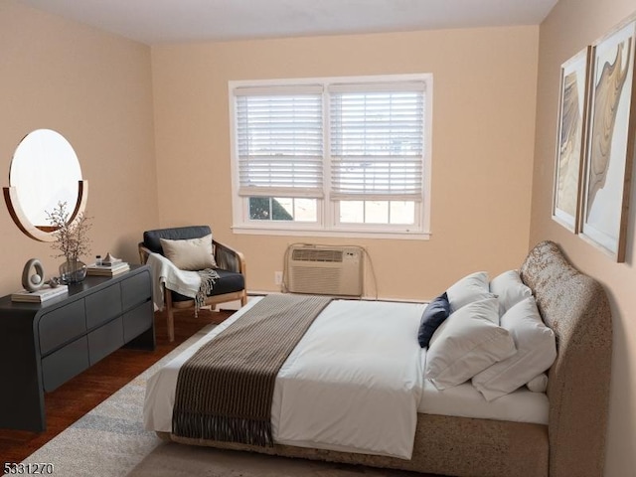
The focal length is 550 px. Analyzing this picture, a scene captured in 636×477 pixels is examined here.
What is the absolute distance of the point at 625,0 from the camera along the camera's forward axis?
7.55ft

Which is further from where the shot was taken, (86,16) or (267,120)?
(267,120)

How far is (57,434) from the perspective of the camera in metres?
3.00

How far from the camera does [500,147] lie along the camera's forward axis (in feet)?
15.7

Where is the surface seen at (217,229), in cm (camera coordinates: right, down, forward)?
(-101, -9, 552)

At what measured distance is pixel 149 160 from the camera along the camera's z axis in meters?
5.39

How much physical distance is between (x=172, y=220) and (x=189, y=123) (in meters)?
0.99

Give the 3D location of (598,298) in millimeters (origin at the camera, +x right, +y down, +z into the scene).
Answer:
(1175, 252, 2295)

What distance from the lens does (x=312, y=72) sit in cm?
504

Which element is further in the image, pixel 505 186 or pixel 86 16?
pixel 505 186

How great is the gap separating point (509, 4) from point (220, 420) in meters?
3.37

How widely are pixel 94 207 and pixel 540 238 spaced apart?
3607 mm

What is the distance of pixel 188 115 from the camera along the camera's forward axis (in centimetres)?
539

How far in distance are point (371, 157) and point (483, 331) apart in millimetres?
2884

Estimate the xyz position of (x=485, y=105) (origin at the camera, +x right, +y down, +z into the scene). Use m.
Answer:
(1.45, -1.15, 4.76)

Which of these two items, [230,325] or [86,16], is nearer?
[230,325]

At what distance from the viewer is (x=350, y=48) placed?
4.93 metres

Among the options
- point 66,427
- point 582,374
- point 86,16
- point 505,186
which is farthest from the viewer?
point 505,186

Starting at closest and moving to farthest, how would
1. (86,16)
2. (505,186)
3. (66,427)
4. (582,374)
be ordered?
(582,374) < (66,427) < (86,16) < (505,186)

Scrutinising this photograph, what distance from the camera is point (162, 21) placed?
4293 mm

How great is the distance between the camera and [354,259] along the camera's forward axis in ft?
16.9

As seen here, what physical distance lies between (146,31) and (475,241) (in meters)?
3.40

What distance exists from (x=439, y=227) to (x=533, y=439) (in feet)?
9.30
